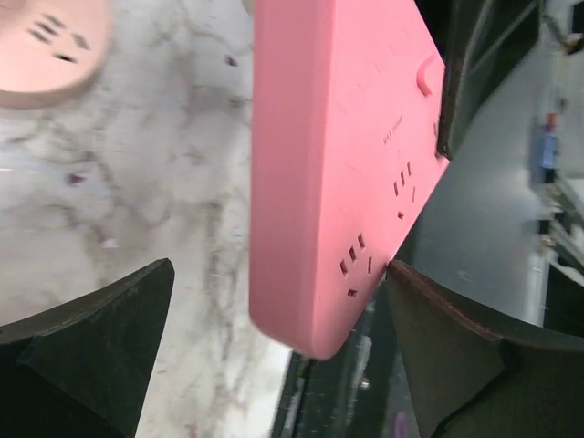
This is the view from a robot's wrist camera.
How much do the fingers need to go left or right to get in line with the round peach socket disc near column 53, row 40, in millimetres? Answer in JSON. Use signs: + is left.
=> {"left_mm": 124}
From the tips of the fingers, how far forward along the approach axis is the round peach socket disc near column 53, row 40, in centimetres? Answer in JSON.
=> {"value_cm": 12}
